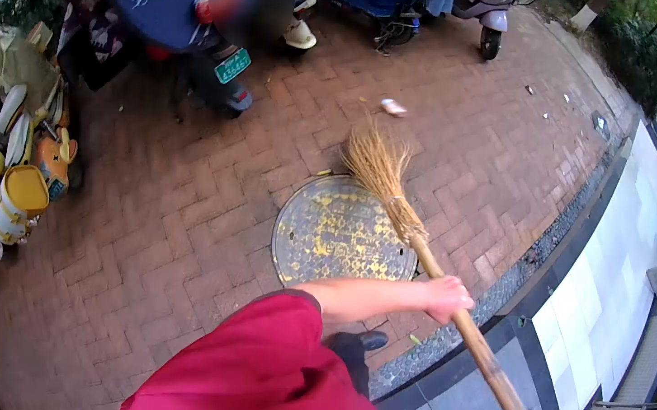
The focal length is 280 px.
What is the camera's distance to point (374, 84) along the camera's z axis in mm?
1608

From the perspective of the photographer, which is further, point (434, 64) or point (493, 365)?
point (434, 64)

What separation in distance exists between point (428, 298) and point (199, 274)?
1.074 m

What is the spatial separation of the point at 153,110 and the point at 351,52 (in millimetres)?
1363

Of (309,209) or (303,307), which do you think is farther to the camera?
(309,209)

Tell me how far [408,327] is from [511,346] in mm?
640

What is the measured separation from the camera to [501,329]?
3.840 ft

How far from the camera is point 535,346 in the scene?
112.0cm

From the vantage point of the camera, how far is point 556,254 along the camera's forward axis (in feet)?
4.642

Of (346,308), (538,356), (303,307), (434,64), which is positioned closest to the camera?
(303,307)

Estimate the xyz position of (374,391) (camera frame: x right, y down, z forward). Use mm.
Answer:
(205, 891, 1093)

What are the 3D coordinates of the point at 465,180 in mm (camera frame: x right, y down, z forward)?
(800, -138, 1484)

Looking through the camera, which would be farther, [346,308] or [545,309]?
[545,309]

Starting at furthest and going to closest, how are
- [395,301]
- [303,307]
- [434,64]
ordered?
[434,64] → [395,301] → [303,307]

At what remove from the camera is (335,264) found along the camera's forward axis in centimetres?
127.6

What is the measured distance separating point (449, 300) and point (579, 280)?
1790 millimetres

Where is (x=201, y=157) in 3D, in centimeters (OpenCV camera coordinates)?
(-66.9, -24.2, 133.7)

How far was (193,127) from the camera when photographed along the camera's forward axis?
1.334m

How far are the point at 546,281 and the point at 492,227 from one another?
1.726 ft

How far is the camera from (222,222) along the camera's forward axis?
125.6 centimetres

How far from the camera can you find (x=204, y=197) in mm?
1288

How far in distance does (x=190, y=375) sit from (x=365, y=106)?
1581mm

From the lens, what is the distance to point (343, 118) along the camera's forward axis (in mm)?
1510
